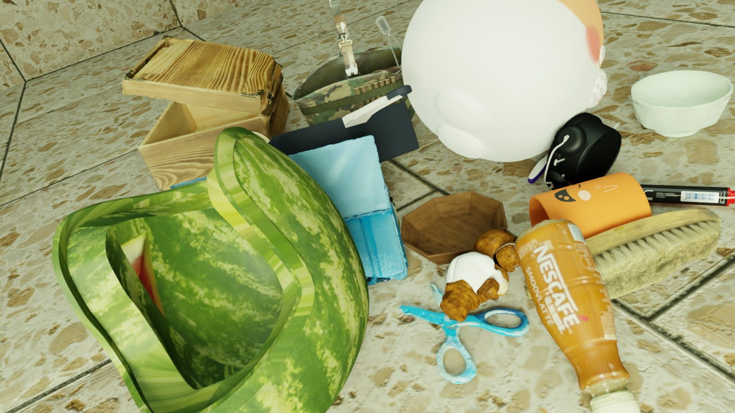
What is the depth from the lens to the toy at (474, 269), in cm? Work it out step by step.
Opposite edges: (440, 308), (515, 244)
Actual size parallel to the image plane ≈ 9.8 cm
Size in pixels = √((515 - 440)² + (308 - 244)²) = 99 px
Focal length ≈ 530 px
Distance from the camera = focal length · actual size / size in pixels = 530 · 9.8 / 99 = 52.5 cm
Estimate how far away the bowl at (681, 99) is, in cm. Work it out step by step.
Opposite edges: (632, 104), (733, 89)
Actual size parallel to the image plane ≈ 13.7 cm
Size in pixels = √((733 - 632)² + (104 - 89)²) = 102 px
Distance from the camera = focal length · actual size / size in pixels = 530 · 13.7 / 102 = 71.2 cm
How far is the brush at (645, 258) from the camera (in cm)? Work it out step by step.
Opposite edges: (596, 268), (720, 221)
Actual size parallel to the image plane ≈ 12.7 cm
Size in pixels = √((720 - 596)² + (268 - 221)²) = 133 px
Distance from the camera = focal length · actual size / size in pixels = 530 · 12.7 / 133 = 50.6 cm
